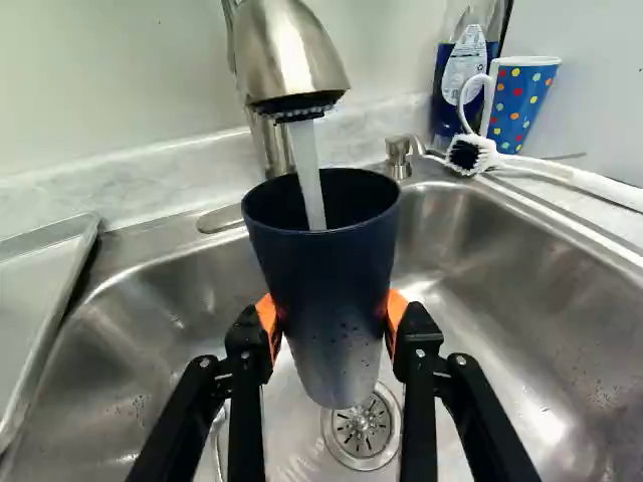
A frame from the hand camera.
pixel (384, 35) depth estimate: 37.2 centimeters
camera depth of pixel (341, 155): 44.1 centimeters
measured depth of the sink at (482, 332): 38.0 centimeters
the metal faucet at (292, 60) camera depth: 9.6 centimeters
